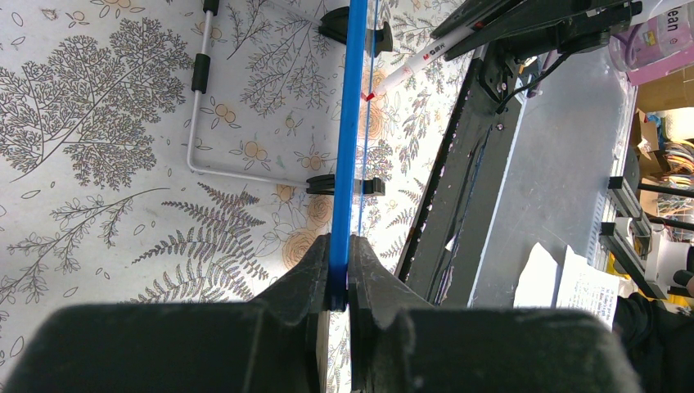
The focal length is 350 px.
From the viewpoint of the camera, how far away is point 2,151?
195mm

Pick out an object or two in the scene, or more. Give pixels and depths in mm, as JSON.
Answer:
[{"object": "marker", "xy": [426, 57], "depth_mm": 223}]

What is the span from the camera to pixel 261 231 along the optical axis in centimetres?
28.7

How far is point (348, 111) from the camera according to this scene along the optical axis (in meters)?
0.113

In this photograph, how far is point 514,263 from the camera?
523mm

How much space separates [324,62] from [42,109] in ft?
0.690

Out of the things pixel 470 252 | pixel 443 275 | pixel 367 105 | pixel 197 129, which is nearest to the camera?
pixel 197 129

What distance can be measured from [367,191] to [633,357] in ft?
3.280

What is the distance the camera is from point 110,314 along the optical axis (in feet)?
0.107

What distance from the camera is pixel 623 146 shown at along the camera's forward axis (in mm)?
828

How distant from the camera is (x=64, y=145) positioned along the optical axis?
21.1 cm

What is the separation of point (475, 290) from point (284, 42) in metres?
0.374

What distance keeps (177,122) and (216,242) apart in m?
0.092

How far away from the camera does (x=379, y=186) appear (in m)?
0.317

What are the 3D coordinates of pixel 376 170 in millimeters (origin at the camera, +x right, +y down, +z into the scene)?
(28, -30, 362)

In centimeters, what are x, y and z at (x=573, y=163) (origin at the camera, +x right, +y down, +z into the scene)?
(42.1, -6.9, 65.3)

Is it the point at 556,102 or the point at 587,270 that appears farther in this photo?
the point at 587,270

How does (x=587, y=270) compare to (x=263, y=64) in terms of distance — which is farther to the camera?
(x=587, y=270)
